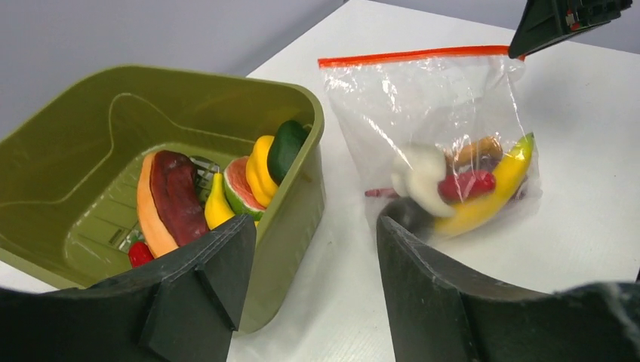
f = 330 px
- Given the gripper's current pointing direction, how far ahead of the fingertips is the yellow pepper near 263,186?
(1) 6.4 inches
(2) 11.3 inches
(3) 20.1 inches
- 1
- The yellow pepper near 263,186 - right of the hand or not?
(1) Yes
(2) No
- 2
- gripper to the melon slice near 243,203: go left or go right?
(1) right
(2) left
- 2
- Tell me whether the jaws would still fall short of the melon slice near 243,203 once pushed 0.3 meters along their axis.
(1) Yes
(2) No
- 2
